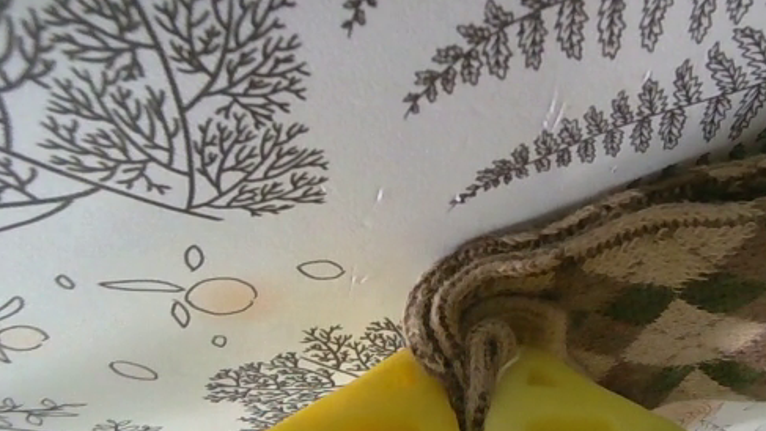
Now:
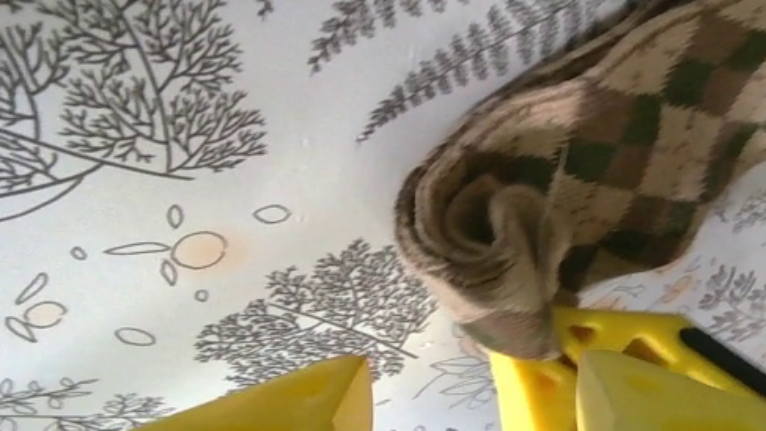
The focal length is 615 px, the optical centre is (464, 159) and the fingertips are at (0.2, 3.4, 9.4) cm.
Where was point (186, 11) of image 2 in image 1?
[234, 8]
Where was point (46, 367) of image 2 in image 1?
[23, 387]
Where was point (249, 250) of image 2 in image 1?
[285, 303]
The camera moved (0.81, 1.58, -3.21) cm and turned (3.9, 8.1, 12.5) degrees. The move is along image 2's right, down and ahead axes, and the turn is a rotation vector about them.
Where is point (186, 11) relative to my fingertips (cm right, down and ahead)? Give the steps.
Match in image 1: (234, 8)
Lens distortion: small
With the camera's turn undone = (234, 8) rotated by (-3.9, -8.1, -12.5) degrees = (108, 108)
Parallax in y = 108 - 11 = 97 px
Pixels from centre = 108 - 159 = -51 px
Depth = (focal length * move down - pixels from centre * move ahead) / parallax = (615 * 1.58 - (-51) * (-3.21)) / 97 = (971.7 - 163.71) / 97 = 807.99 / 97 = 8.3 cm
Right of the camera = (x - centre x) * depth / focal length = (186 - 464) * 8.3 / 615 = -3.8 cm
Down from the camera = (y - centre y) * depth / focal length = (11 - 159) * 8.3 / 615 = -2.0 cm
Offset = (right, down, depth) - fingertips = (-3.8, -2.0, 8.3) - (0.2, 3.4, 9.4) = (-4.0, -5.4, -1.1) cm
Is that point where the fingertips would close? no
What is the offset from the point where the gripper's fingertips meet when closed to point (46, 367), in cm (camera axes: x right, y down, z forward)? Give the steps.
Match in image 1: (23, 387)
Lens distortion: small
With the camera's turn undone = (23, 387) rotated by (-3.9, -8.1, -12.5) degrees = (-66, 583)
Parallax in y = 583 - 367 = 216 px
Pixels from centre = 583 - 159 = 424 px
Depth = (focal length * move down - pixels from centre * move ahead) / parallax = (615 * 1.58 - 424 * (-3.21)) / 216 = (971.7 - (-1361.04)) / 216 = 2332.74 / 216 = 10.8 cm
Right of the camera ≈ -7.5 cm
Down from the camera ≈ 3.7 cm
Offset = (right, down, depth) - fingertips = (-7.5, 3.7, 10.8) - (0.2, 3.4, 9.4) = (-7.7, 0.3, 1.4) cm
Is that point where the fingertips would close? no
